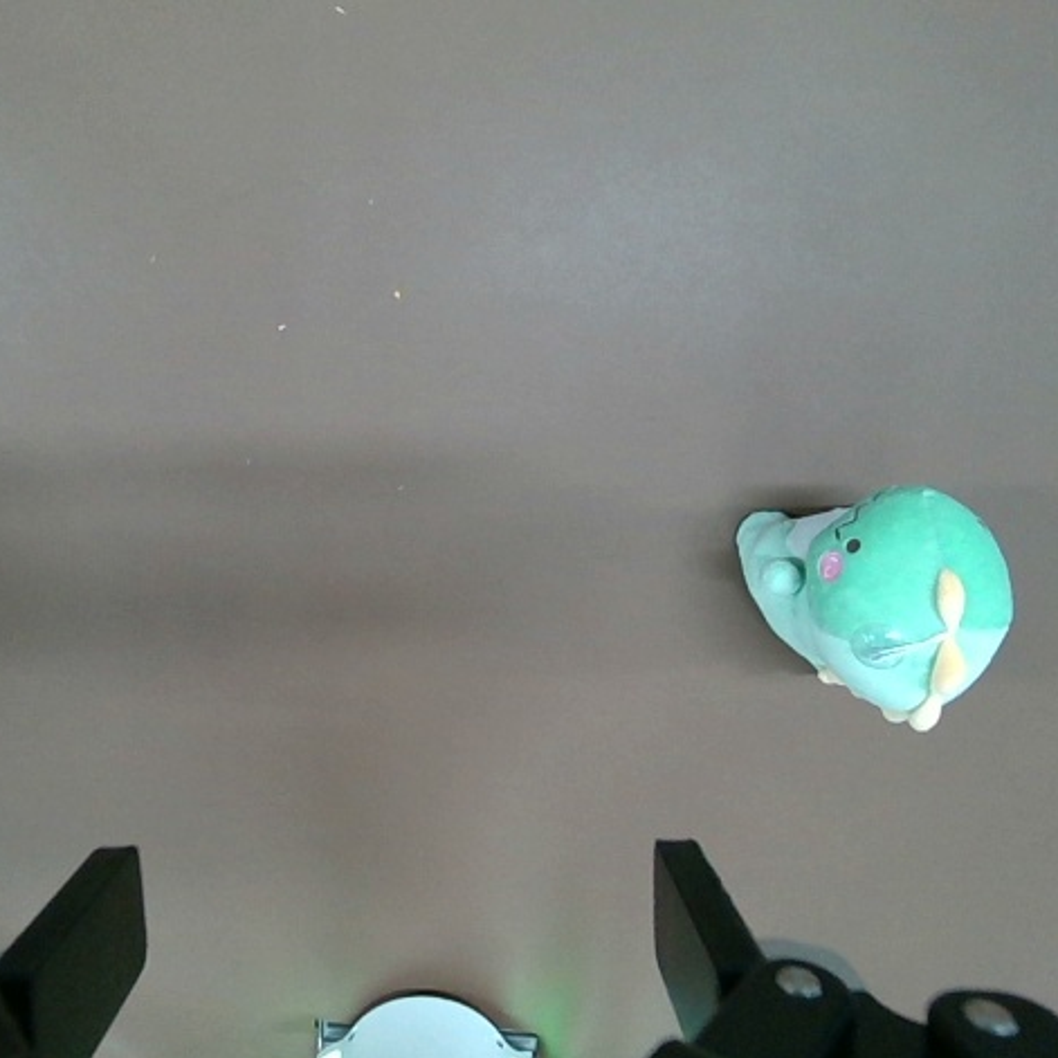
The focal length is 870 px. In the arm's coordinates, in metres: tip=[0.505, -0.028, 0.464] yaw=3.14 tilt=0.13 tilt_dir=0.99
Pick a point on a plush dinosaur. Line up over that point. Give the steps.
Plush dinosaur: at (888, 589)
Where the gripper would land: (482, 479)
Gap right in the image ≈ 0.215 m
Gap up in the image ≈ -0.034 m
Image right, in the arm's axes = (cos(yaw), sin(yaw)) = (cos(3.14), sin(3.14)) = (-1.000, 0.002)
Image up, in the arm's axes = (-sin(yaw), cos(yaw)) = (-0.002, -1.000)
Move = gap right × image right + gap up × image up = 0.215 × (-1.000, 0.002) + (-0.034) × (-0.002, -1.000) = (-0.215, 0.034) m
Target = tip + move = (0.505, -0.028) + (-0.215, 0.034) = (0.290, 0.006) m
Distance to move = √((-0.215)² + 0.034²) = 0.218 m
Lined up already (within 0.02 m)? 0.218 ≥ 0.02, so no
